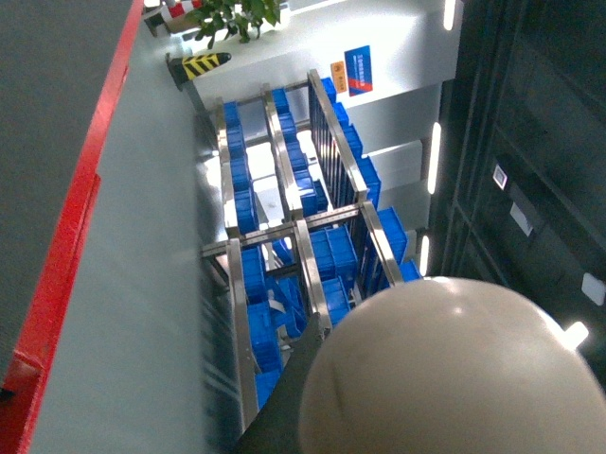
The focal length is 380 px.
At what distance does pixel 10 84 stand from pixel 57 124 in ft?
0.172

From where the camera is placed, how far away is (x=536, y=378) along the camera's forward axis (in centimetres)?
7.7

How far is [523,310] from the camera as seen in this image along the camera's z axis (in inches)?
3.54

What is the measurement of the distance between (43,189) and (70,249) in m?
0.057

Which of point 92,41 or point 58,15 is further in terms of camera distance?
point 92,41

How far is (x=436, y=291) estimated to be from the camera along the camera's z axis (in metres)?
0.096

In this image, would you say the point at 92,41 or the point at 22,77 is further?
the point at 92,41

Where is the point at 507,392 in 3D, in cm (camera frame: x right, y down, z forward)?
(4.0, 3.4, 7.5)

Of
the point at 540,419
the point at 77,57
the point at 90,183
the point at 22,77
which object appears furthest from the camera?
the point at 77,57

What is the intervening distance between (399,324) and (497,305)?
0.025 m

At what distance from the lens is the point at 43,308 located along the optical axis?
0.938ft

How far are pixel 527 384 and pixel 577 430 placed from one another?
0.038 feet

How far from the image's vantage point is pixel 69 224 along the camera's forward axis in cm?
34.7

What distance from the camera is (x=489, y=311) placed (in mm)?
89

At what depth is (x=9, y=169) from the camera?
0.971 feet

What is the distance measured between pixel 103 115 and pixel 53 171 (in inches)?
6.33

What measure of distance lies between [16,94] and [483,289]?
0.408m

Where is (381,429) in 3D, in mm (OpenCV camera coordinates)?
(15, 43, 78)

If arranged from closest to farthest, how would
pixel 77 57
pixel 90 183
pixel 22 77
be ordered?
pixel 22 77 → pixel 90 183 → pixel 77 57

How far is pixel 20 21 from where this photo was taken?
1.207 feet

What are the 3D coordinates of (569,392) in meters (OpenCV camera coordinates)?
(0.053, 0.034, 0.076)

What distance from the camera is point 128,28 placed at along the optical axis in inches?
25.34

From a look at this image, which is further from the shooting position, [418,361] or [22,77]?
[22,77]
